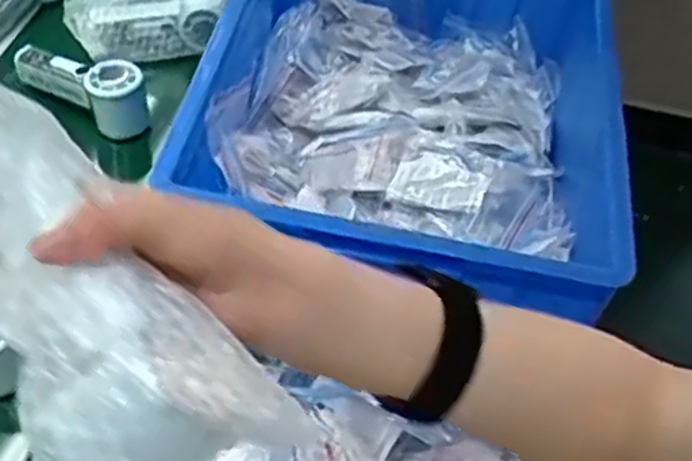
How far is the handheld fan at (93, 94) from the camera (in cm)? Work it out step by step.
Endpoints: (21, 47), (147, 130)
Real size ≈ 15.7 cm
Size in pixels = √((147 − 21)² + (130 − 47)²) = 151 px
Focal length ≈ 810 px
Depth = focal length × real size / size in pixels = 810 × 15.7 / 151 = 84.2 cm
